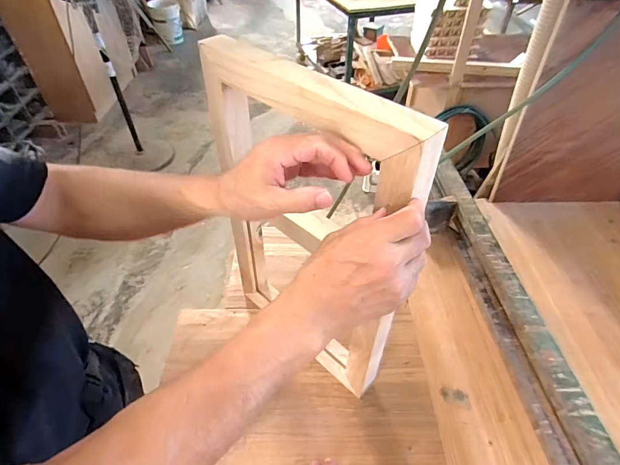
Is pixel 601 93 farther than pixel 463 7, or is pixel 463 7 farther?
pixel 463 7

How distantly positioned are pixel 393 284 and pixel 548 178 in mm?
996

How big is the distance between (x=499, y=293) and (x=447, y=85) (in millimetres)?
1234

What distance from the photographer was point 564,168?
1070 mm

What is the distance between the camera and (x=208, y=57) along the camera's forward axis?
0.497 meters

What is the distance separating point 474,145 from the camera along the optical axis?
206.8 centimetres

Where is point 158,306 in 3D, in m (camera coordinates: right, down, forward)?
(-0.688, 0.334, 1.737)

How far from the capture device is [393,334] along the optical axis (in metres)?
0.815

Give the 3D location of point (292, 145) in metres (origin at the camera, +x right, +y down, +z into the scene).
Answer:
(-0.016, -0.082, 0.362)

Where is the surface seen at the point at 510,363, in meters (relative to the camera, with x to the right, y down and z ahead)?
(0.391, 0.256, 0.746)

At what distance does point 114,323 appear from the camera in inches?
65.36

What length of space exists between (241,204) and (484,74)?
1.801m

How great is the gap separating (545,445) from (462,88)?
61.68 inches

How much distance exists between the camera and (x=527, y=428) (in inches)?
26.58

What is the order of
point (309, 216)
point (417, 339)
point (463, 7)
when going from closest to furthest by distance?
point (309, 216)
point (417, 339)
point (463, 7)

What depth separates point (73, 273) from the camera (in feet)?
6.144

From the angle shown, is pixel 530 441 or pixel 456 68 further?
pixel 456 68

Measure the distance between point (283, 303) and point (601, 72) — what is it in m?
0.999

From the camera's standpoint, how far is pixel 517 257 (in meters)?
0.980

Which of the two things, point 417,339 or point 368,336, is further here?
point 417,339

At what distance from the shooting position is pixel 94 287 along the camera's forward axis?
1921 mm

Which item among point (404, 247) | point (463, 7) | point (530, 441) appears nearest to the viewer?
point (404, 247)

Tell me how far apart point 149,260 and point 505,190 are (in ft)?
5.558
